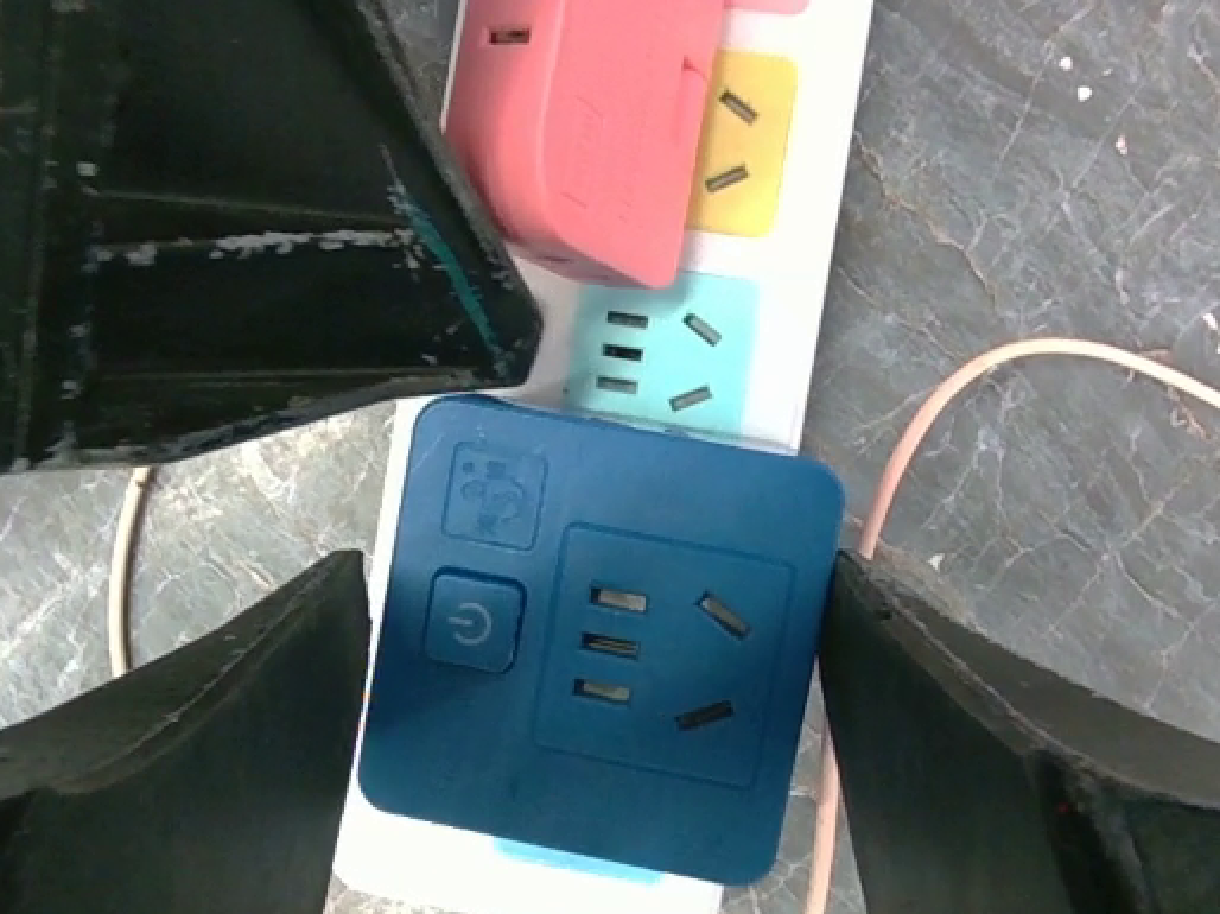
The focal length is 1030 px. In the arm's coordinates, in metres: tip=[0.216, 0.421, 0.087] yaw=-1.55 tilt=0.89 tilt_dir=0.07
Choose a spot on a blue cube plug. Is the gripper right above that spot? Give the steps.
Blue cube plug: at (599, 642)
Spot straight below the gripper: (591, 569)
Error right in the image ≈ 0.002 m
Error up in the image ≈ -0.008 m
Image right, in the arm's axes = (cos(yaw), sin(yaw)) = (cos(-1.55), sin(-1.55)) = (0.021, -1.000)
Image up, in the arm's axes = (-sin(yaw), cos(yaw)) = (1.000, 0.021)
Move = error right * image right + error up * image up = 0.002 * (0.021, -1.000) + (-0.008) * (1.000, 0.021) = (-0.008, -0.002) m
New position = tip + move = (0.216, 0.421) + (-0.008, -0.002) = (0.208, 0.419) m
Distance to move = sqrt((-0.008)^2 + (-0.002)^2) = 0.008 m
Lined up (within 0.02 m)? 0.008 < 0.02, so yes
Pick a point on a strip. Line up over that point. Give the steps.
Strip: at (827, 146)
Spot straight below the gripper: (591, 569)
Error right in the image ≈ 0.041 m
Error up in the image ≈ 0.074 m
Image right, in the arm's axes = (cos(yaw), sin(yaw)) = (cos(-1.55), sin(-1.55)) = (0.021, -1.000)
Image up, in the arm's axes = (-sin(yaw), cos(yaw)) = (1.000, 0.021)
Move = error right * image right + error up * image up = 0.041 * (0.021, -1.000) + 0.074 * (1.000, 0.021) = (0.075, -0.039) m
New position = tip + move = (0.216, 0.421) + (0.075, -0.039) = (0.291, 0.382) m
Distance to move = sqrt(0.075^2 + (-0.039)^2) = 0.085 m
Lined up before the move (within 0.02 m)? 0.085 >= 0.02, so no
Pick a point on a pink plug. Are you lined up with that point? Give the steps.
Pink plug: at (599, 96)
Spot straight below the gripper: (591, 569)
Error right in the image ≈ 0.001 m
Error up in the image ≈ 0.070 m
Image right, in the arm's axes = (cos(yaw), sin(yaw)) = (cos(-1.55), sin(-1.55)) = (0.021, -1.000)
Image up, in the arm's axes = (-sin(yaw), cos(yaw)) = (1.000, 0.021)
Move = error right * image right + error up * image up = 0.001 * (0.021, -1.000) + 0.070 * (1.000, 0.021) = (0.070, 0.000) m
New position = tip + move = (0.216, 0.421) + (0.070, 0.000) = (0.286, 0.421) m
Distance to move = sqrt(0.070^2 + 0.000^2) = 0.070 m
Lined up (within 0.02 m)? 0.070 >= 0.02, so no
